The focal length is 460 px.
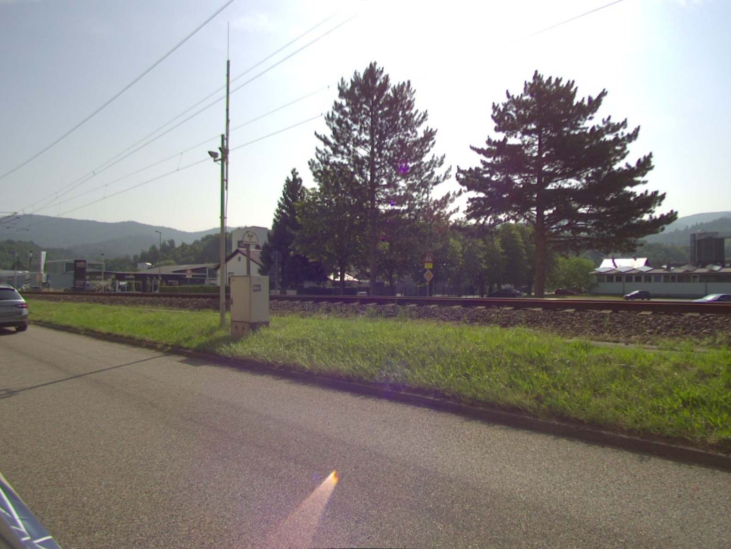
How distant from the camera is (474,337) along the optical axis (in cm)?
695

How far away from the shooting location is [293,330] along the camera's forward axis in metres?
9.44

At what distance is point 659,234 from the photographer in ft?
79.2

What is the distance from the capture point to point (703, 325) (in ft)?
22.2

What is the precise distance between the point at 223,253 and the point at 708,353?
32.1 ft

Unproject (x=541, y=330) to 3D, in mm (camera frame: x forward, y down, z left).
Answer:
(7930, 944, -3071)

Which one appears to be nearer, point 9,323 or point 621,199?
point 9,323

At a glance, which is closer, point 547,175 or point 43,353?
point 43,353

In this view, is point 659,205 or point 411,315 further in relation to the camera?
point 659,205

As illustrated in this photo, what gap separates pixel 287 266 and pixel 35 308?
3350 centimetres

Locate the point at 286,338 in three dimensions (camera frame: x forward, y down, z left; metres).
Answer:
(8.78, 1.20, 1.52)

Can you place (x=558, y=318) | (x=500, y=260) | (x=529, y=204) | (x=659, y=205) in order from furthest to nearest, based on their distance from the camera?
(x=500, y=260), (x=659, y=205), (x=529, y=204), (x=558, y=318)

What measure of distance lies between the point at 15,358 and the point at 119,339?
7.42 feet

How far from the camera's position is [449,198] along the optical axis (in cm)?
2887

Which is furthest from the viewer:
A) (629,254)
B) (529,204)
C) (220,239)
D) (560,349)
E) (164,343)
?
(629,254)

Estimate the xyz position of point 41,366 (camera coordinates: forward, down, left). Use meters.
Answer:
(8.31, 1.61, 5.89)

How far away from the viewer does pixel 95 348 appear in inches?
428

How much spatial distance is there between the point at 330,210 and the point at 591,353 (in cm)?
2937

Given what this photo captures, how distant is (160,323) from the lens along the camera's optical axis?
1237 cm

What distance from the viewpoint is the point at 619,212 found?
69.2 feet

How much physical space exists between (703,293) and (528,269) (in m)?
32.0

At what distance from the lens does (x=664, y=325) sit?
23.3ft

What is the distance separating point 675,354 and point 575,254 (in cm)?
2375
